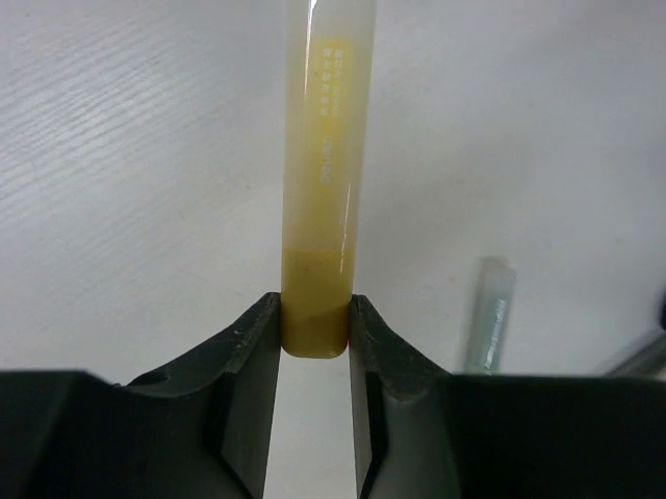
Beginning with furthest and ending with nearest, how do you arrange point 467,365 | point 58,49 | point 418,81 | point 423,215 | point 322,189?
point 467,365 > point 423,215 > point 418,81 > point 58,49 > point 322,189

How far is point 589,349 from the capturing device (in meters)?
0.32

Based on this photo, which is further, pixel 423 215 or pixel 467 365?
pixel 467 365

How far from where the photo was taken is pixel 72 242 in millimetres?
221

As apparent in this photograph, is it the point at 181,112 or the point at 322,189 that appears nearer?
the point at 322,189

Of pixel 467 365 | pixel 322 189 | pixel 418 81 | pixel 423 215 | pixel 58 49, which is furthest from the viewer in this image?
pixel 467 365

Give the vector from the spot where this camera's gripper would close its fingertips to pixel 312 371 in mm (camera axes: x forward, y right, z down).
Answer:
(122, -5, 60)

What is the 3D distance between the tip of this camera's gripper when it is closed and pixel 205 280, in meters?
0.12

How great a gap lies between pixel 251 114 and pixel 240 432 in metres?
0.18

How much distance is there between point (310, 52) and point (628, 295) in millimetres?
332

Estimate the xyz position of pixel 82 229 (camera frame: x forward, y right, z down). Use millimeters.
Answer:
(221, -135, -15)

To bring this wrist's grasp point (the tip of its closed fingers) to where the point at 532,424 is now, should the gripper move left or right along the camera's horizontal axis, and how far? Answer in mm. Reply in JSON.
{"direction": "right", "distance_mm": 21}

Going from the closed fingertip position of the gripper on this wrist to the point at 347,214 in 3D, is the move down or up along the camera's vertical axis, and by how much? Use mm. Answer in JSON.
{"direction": "up", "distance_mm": 29}

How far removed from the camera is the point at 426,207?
262 mm

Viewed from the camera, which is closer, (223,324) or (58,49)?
(58,49)

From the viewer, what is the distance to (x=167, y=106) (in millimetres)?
216

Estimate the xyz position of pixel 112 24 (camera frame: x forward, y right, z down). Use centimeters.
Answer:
(20.2, -10.9, -11.6)

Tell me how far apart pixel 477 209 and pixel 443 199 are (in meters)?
0.03

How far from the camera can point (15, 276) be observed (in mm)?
218

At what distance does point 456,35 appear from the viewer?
0.24 metres

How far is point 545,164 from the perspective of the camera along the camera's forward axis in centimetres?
27.4

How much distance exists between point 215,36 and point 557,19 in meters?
0.21

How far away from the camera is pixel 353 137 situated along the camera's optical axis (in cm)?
11.3

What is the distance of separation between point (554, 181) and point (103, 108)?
0.28 metres

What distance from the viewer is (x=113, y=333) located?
0.778 feet

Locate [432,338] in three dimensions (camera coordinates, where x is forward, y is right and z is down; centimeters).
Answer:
(28.6, 7.3, 5.8)

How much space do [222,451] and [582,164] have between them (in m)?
0.30
